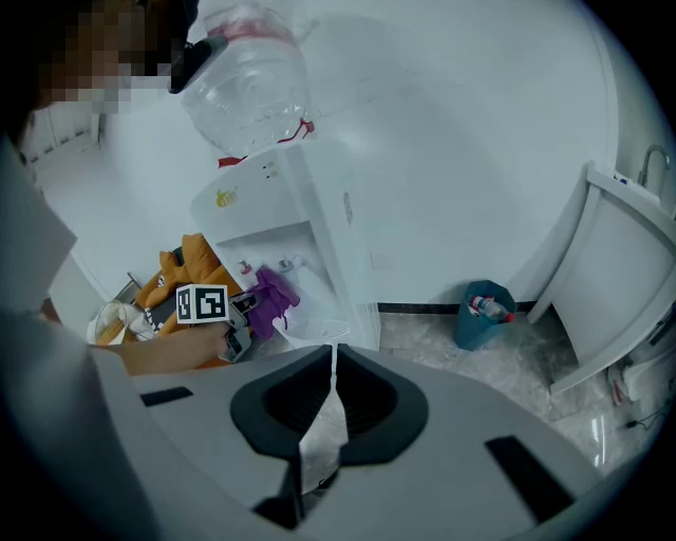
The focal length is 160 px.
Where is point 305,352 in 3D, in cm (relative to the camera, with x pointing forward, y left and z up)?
(9.3, 2.3, -5.5)

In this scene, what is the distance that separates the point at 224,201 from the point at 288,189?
0.127m

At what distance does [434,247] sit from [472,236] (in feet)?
0.498

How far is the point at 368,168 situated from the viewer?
45.4cm

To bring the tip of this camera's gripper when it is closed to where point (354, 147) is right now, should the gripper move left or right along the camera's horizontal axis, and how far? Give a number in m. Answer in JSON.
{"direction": "right", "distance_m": 0.048}

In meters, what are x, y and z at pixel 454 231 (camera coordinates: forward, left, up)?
(0.500, -0.412, 0.128)

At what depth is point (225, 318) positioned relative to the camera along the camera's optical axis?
237 mm

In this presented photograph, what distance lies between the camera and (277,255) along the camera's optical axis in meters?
0.313

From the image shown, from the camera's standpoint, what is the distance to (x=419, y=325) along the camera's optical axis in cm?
77.9

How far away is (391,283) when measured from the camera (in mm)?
744

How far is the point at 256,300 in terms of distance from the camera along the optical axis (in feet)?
1.070

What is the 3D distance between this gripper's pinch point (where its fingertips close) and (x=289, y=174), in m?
0.188

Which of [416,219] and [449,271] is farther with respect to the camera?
[449,271]

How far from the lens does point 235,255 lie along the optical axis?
12.75 inches

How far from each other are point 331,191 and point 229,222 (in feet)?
0.603

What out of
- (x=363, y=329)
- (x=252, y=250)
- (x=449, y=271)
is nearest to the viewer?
(x=252, y=250)

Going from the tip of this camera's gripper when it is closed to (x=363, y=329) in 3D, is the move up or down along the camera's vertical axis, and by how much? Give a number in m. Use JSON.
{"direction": "down", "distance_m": 0.116}

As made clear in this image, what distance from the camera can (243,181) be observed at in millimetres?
188

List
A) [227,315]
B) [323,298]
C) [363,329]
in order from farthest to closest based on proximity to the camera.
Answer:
[363,329], [323,298], [227,315]

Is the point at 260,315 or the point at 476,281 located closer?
the point at 260,315

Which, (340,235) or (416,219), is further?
(416,219)

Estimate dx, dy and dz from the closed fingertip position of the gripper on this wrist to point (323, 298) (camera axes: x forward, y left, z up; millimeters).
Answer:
(262, 34, -21)

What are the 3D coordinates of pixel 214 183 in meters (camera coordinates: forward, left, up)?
(0.198, 0.202, 0.134)

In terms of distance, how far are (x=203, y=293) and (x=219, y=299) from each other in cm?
3.0

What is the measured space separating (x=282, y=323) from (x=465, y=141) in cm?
77.3

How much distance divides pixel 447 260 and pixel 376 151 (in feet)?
1.604

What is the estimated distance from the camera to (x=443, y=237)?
20.74 inches
